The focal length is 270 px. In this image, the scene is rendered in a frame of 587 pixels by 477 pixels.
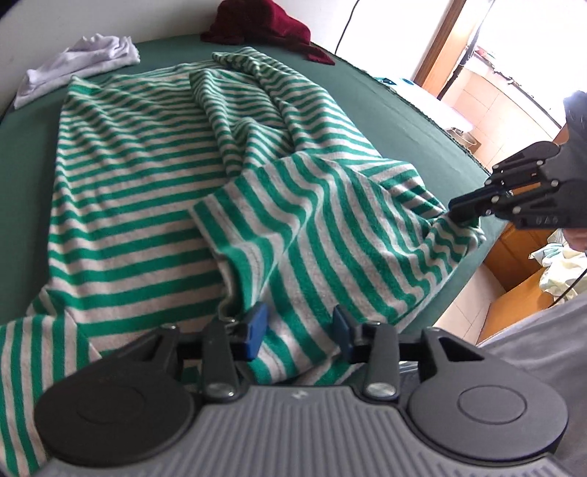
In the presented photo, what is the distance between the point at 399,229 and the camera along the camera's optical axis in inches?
8.74

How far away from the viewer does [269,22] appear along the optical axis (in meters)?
0.466

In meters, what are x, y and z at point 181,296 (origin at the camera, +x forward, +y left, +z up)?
(0.168, 0.080, -0.031)

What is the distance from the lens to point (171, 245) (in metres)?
0.187

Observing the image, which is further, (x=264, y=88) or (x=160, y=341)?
(x=264, y=88)

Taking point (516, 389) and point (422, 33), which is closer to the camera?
point (516, 389)

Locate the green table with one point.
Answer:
[26, 176]

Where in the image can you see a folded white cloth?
(77, 60)

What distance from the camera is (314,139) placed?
0.882 feet

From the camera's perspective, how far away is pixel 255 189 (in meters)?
0.191

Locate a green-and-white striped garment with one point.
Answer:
(153, 176)

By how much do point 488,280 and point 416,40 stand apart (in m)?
1.501

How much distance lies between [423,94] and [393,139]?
988 millimetres

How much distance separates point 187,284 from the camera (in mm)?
174

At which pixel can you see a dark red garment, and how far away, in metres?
(260, 27), 0.477 metres

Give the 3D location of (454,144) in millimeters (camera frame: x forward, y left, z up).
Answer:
(447, -297, 207)

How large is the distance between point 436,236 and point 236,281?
0.172 metres

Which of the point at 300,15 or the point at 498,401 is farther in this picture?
the point at 300,15

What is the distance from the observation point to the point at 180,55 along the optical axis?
1.304 feet

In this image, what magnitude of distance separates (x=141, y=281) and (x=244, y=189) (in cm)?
9.8

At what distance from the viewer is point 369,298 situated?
0.589 feet
